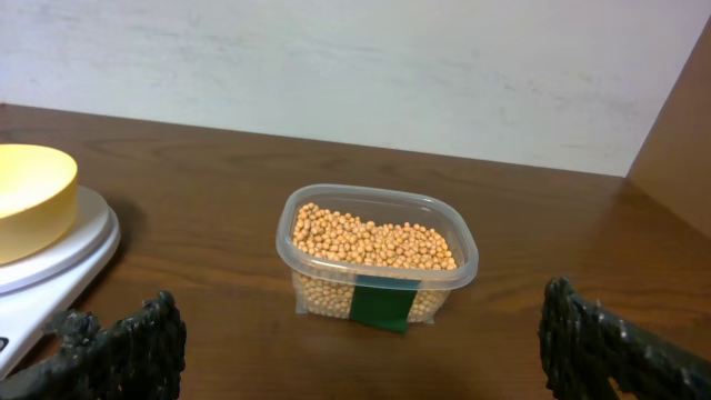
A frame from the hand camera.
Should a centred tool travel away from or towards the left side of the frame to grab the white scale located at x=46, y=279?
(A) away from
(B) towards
B
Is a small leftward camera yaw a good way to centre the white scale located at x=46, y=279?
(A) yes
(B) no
A
